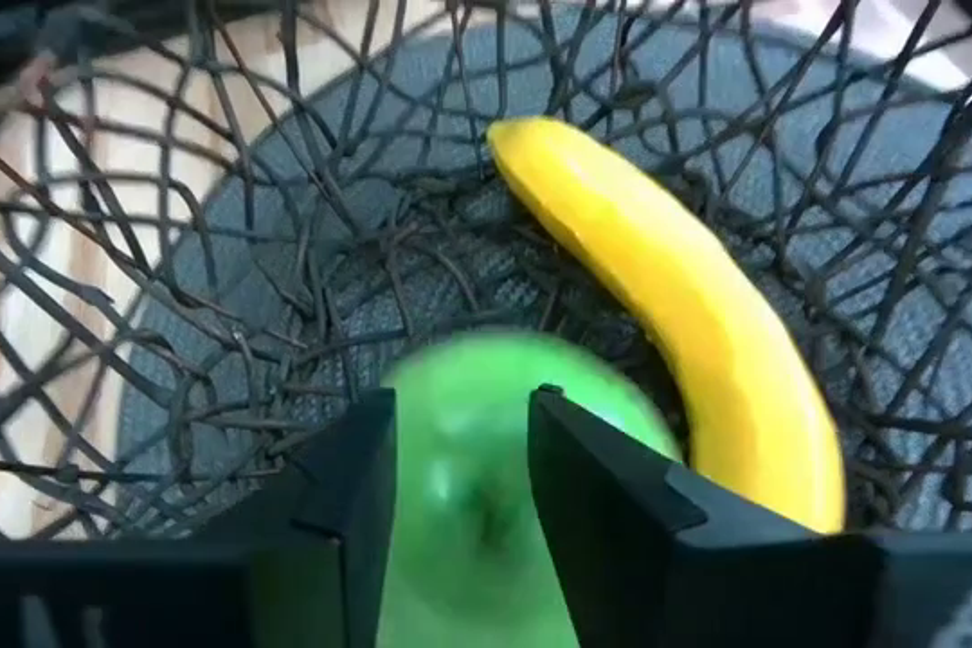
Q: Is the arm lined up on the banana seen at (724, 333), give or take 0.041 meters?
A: no
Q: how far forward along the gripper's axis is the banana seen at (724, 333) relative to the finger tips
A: 4.9 centimeters in the pointing direction.
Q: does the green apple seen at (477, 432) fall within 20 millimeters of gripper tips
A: yes
